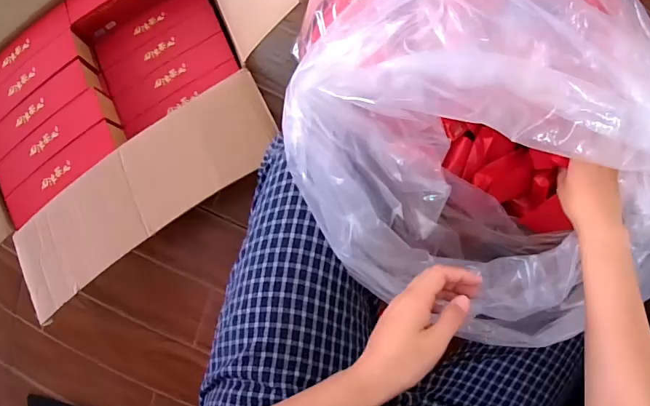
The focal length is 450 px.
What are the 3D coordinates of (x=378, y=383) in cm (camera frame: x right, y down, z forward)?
(3.5, 13.7, 32.3)

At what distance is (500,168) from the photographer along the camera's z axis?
1.692 feet

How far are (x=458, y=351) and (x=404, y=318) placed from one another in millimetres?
255

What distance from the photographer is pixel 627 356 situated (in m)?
0.292

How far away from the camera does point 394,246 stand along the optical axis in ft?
1.529

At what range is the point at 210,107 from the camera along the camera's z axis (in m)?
0.713

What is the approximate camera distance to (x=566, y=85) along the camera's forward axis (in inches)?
12.75

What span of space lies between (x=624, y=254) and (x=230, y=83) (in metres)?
0.633

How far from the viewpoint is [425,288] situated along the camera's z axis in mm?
357

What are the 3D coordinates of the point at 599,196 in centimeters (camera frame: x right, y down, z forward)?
(26.2, -1.0, 37.5)

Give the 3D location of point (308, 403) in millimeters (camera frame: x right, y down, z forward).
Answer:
(-20, 153, 328)

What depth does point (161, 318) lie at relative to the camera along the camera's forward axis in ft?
3.173

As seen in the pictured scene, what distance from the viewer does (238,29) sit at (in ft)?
2.340

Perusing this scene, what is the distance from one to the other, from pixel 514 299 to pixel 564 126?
21.2cm

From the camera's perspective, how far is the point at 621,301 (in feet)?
1.052
